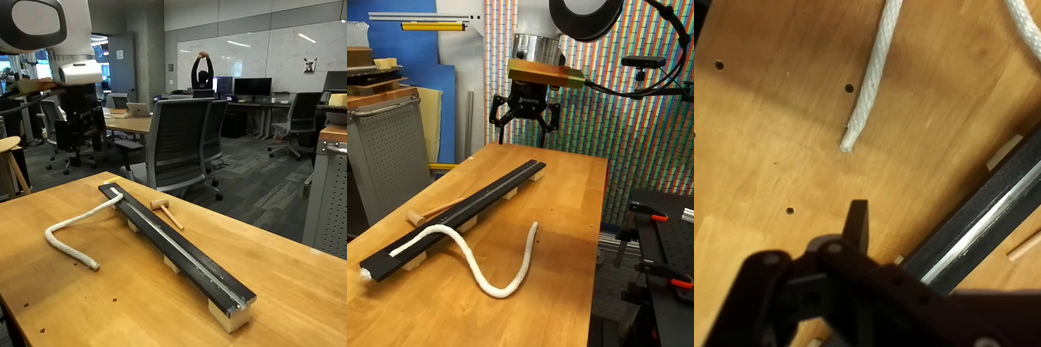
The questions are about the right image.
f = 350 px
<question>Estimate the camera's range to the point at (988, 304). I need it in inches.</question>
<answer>About 3.5 inches.</answer>
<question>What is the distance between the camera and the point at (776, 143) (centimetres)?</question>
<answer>Around 40.4 centimetres.</answer>
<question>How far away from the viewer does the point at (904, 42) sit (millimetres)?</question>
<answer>Looks like 374 millimetres.</answer>
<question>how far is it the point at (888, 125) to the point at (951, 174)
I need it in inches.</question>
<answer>Looks like 3.9 inches.</answer>
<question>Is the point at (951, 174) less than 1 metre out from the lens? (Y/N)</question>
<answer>Y.</answer>
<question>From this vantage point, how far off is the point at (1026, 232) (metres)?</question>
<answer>It's 0.451 metres away.</answer>
